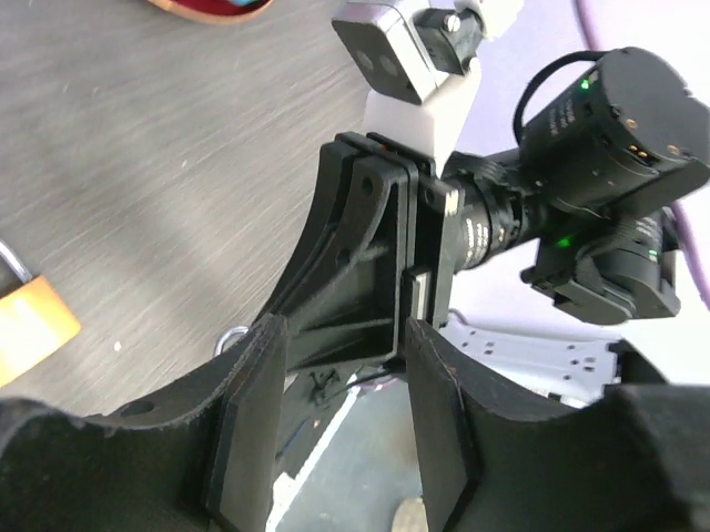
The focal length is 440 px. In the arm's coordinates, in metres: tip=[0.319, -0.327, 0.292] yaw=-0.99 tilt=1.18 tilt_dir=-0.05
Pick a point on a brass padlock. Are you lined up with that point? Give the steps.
Brass padlock: pixel (38, 324)
Where the gripper would land if lowered vertically: (34, 286)
Offset right in the image ≈ 0.001 m
Offset up in the image ≈ -0.026 m
Image right, in the arm's axes = (cos(yaw), sin(yaw)) = (cos(-0.99), sin(-0.99)) = (0.549, -0.836)
Image up, in the arm's axes = (-sin(yaw), cos(yaw)) = (0.836, 0.549)
Move = offset right × image right + offset up × image up = 0.001 × (0.549, -0.836) + (-0.026) × (0.836, 0.549) = (-0.021, -0.015) m
Goal = tip + move = (0.319, -0.327) + (-0.021, -0.015) = (0.298, -0.342) m
Length of the move = √((-0.021)² + (-0.015)²) = 0.026 m
Lined up (within 0.02 m)? 0.026 ≥ 0.02, so no
